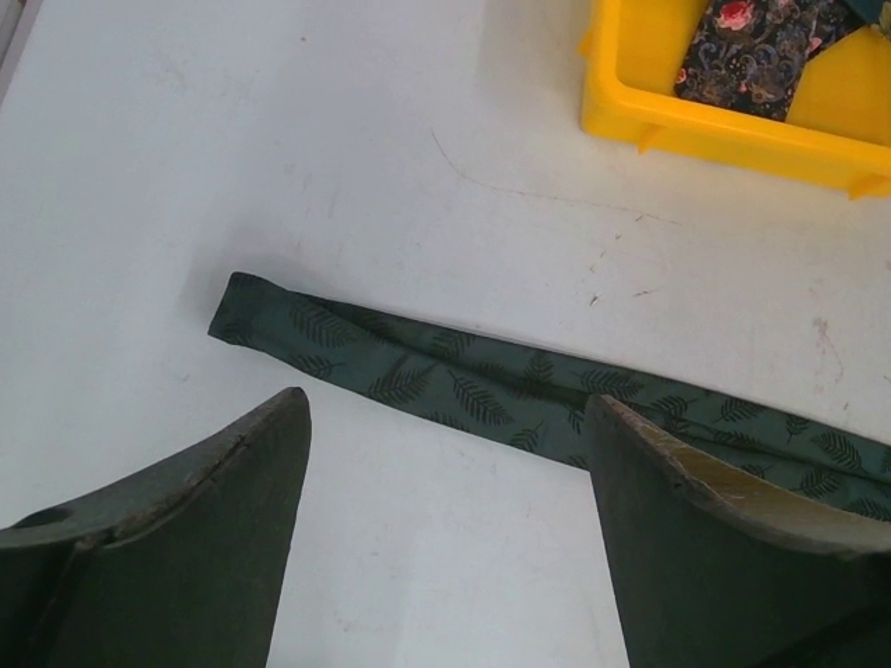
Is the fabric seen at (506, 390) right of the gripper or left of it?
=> Right, judging by the image.
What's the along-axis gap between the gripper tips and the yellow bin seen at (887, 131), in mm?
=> Approximately 279 mm.
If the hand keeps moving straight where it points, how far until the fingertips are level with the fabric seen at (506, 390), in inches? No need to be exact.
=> The fabric seen at (506, 390) is 4 in ahead.
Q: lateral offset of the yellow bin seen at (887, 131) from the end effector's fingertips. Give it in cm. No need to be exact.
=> From here, 30 cm to the right.
